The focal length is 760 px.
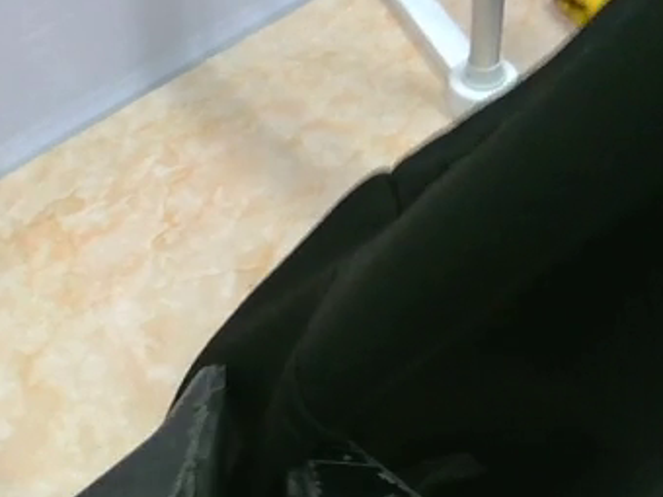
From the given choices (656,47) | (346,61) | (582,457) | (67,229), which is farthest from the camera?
(346,61)

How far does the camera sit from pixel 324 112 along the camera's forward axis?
69.9cm

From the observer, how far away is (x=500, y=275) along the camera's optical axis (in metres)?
0.12

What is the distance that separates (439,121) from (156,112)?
267 mm

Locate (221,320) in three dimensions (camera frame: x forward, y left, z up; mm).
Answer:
(577, 85, -55)

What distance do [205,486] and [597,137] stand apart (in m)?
0.07

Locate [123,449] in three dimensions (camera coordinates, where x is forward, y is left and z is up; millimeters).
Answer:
(520, 147, -142)

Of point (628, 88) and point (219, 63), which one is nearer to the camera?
point (628, 88)

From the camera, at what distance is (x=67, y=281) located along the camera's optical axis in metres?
0.62

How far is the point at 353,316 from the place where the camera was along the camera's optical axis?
0.12 m

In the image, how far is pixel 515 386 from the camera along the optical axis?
134mm

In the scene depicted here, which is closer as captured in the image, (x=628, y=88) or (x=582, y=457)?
(x=628, y=88)

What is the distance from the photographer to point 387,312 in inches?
4.63

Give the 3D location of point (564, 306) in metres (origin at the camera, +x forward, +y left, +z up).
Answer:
(0.127, -0.037, -0.010)

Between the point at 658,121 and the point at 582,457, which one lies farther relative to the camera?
the point at 582,457

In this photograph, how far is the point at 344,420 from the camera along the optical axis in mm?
116

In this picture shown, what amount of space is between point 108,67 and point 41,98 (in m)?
0.07

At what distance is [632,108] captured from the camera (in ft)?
0.36

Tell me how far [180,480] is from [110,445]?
0.47m

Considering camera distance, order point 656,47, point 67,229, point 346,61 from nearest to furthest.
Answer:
point 656,47
point 67,229
point 346,61

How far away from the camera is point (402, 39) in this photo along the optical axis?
744mm

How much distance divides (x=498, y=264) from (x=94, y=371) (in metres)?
0.50

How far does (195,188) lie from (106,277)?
11.2cm
